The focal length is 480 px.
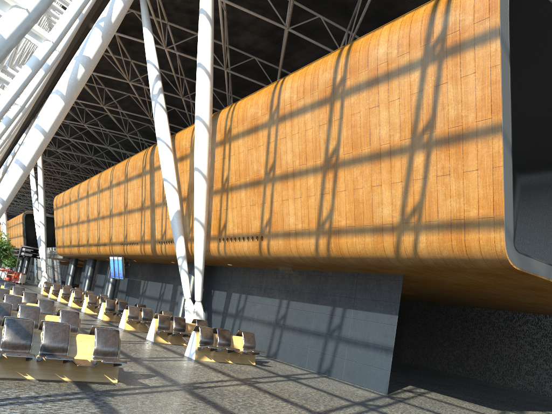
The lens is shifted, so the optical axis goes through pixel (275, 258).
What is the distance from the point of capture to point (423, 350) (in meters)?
23.7

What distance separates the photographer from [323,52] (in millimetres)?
30007

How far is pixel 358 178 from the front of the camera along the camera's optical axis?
10925mm

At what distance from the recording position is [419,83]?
30.9 feet

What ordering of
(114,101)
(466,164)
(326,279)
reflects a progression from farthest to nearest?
(114,101) → (326,279) → (466,164)

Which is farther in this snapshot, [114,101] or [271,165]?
[114,101]

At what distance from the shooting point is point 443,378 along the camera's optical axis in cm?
1879

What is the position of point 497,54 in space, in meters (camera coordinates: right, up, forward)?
(3.77, 3.47, 8.07)

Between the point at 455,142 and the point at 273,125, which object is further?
the point at 273,125

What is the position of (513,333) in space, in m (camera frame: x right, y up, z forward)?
(10.10, -3.18, 20.22)

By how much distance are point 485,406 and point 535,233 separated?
9120 millimetres

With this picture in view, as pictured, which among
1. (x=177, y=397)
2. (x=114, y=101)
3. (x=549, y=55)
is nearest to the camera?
(x=177, y=397)

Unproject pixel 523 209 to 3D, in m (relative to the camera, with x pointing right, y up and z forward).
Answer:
(10.07, 2.00, 19.32)

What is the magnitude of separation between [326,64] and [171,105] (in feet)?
110

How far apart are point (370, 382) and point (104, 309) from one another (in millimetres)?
12333

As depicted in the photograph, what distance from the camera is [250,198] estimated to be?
14.8 metres

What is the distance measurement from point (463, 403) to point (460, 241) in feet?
19.0

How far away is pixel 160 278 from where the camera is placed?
2541 centimetres

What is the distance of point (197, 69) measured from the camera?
1565 centimetres

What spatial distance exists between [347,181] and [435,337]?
48.1ft

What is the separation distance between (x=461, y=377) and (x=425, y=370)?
60.7 inches

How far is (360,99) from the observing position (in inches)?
422

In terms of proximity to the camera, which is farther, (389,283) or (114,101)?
(114,101)
